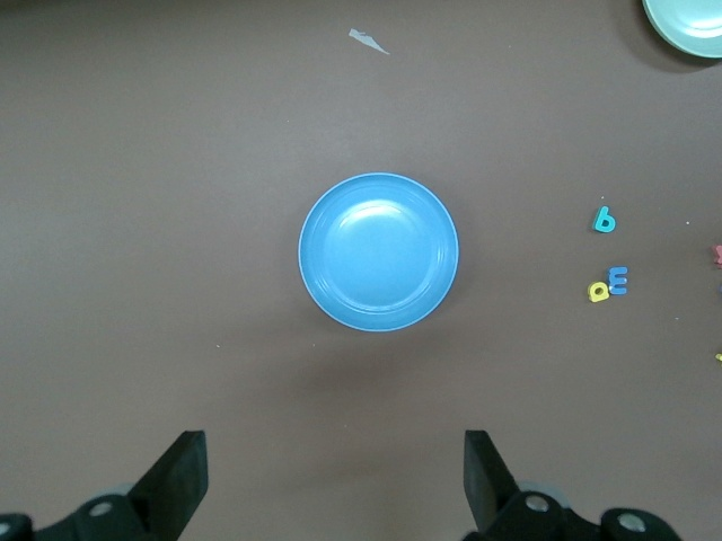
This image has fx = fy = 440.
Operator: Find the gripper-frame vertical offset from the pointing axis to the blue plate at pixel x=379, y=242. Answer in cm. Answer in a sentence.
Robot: The gripper should go 6.9 cm up.
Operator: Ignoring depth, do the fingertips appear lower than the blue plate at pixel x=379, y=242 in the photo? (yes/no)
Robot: Yes.
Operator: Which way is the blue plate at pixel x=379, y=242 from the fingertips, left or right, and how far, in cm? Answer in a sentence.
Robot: I'd say 2.9 cm to the right.
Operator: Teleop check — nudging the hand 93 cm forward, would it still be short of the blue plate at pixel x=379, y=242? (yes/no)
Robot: No.
